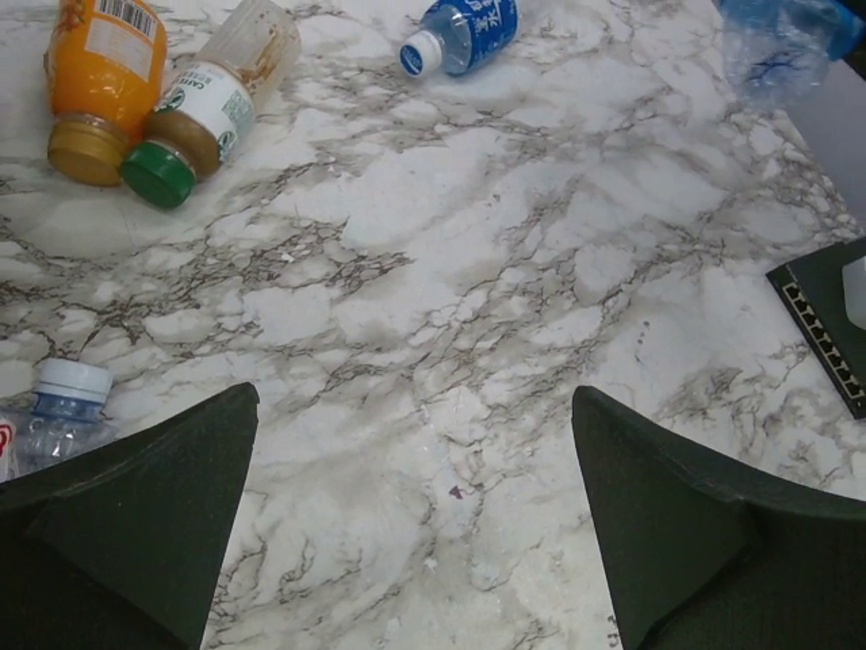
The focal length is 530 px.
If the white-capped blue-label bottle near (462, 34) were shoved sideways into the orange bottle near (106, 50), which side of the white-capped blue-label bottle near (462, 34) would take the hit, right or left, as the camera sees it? Left.
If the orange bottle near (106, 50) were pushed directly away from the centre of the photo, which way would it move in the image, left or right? Left.
